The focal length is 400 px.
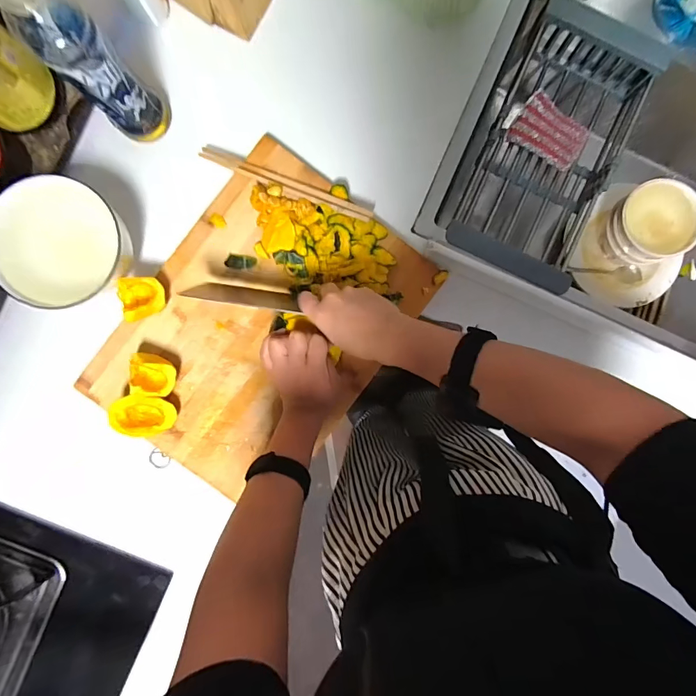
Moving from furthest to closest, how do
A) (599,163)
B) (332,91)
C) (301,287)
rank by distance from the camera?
(332,91) → (599,163) → (301,287)

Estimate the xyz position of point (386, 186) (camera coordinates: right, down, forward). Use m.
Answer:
(0.076, -0.294, 0.728)

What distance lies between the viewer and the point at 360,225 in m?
0.525

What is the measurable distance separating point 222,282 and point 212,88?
1.042 feet

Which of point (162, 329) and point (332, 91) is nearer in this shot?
point (162, 329)

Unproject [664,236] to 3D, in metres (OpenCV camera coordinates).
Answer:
(0.517, -0.181, 0.601)

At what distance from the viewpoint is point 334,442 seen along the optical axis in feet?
4.304

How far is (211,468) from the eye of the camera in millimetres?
551

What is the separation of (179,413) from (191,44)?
0.512 meters

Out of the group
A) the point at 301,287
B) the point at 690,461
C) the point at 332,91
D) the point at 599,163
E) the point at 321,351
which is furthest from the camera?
the point at 332,91

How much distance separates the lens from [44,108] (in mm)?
532

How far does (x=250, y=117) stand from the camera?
0.672m

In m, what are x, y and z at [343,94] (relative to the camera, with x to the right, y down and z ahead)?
(-0.002, -0.412, 0.658)

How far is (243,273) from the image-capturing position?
1.790 feet

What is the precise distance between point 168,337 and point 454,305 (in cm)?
38.1

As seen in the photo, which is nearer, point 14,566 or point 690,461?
point 690,461

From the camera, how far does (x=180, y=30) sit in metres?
0.576

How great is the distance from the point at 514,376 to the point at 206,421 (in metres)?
0.409

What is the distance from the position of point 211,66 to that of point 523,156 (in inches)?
19.24

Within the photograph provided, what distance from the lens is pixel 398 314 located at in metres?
0.386

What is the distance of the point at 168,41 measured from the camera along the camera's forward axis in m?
0.577

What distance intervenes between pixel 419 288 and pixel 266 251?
0.682 ft

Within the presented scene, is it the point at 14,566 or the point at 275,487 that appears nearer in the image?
the point at 275,487
